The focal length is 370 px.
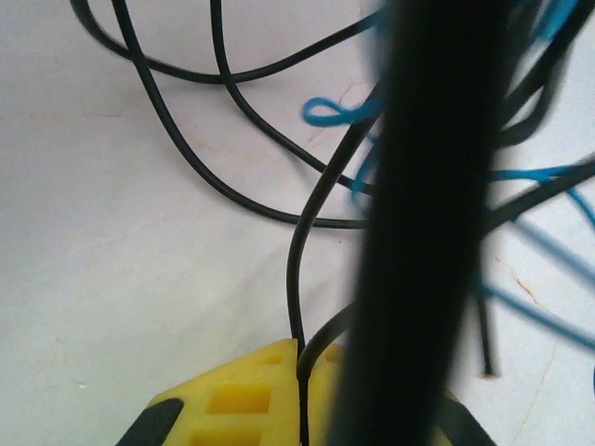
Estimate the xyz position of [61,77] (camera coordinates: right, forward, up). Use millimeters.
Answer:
(-68, 104, 42)

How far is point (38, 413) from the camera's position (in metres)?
0.083

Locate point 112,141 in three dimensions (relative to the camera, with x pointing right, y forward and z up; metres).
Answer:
(-0.054, 0.105, 0.023)

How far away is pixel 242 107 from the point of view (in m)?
0.122

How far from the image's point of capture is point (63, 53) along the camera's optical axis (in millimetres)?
106

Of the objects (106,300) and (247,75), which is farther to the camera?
(247,75)

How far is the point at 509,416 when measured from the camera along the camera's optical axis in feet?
0.431

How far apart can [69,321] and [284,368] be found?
0.056 m

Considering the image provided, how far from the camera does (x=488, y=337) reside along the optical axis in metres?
0.137

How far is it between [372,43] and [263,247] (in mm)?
104

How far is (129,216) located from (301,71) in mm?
82

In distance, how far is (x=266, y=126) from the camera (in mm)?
123

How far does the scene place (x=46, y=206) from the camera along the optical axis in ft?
0.310

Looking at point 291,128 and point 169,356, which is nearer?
point 169,356

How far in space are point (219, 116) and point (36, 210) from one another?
0.059 metres

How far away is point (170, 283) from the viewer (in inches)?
3.98

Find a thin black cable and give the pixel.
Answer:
(296, 269)

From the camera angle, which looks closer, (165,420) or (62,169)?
(165,420)
